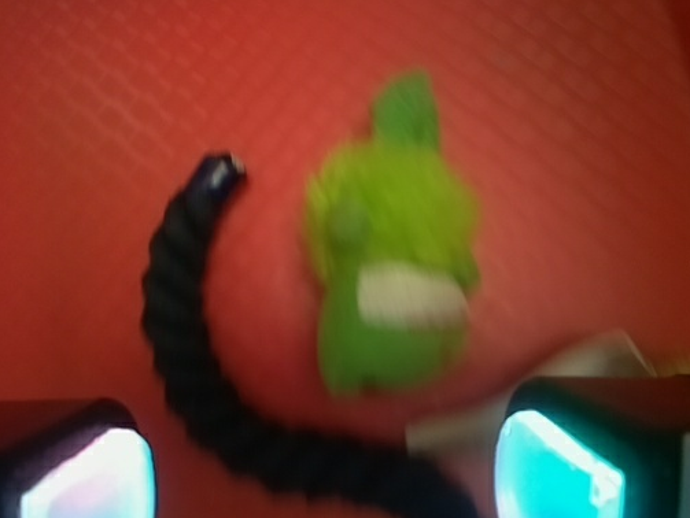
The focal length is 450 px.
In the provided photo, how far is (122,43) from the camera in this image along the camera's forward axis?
0.15 m

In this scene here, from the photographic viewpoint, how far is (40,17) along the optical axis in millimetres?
157

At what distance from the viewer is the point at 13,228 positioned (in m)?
0.15

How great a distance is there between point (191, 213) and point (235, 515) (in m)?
0.10

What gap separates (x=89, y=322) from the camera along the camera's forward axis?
5.61 inches

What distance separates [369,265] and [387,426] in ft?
0.18

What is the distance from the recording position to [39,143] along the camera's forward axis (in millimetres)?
151

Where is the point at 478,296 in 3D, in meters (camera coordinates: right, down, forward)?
(0.041, 0.012, 0.144)

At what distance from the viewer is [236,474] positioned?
0.13 m

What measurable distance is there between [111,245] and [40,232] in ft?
0.09

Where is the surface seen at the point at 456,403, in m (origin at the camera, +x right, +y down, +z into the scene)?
(0.034, 0.044, 0.139)

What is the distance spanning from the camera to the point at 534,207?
148 mm

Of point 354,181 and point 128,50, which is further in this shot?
point 128,50

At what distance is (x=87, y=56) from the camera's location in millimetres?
154

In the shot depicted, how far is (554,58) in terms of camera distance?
15.5 cm

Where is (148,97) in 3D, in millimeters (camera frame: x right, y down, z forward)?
(-69, -57, 152)

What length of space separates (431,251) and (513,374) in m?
0.05

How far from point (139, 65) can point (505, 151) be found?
0.13 meters

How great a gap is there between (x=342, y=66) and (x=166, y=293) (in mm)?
95

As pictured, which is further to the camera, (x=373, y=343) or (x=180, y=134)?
(x=180, y=134)
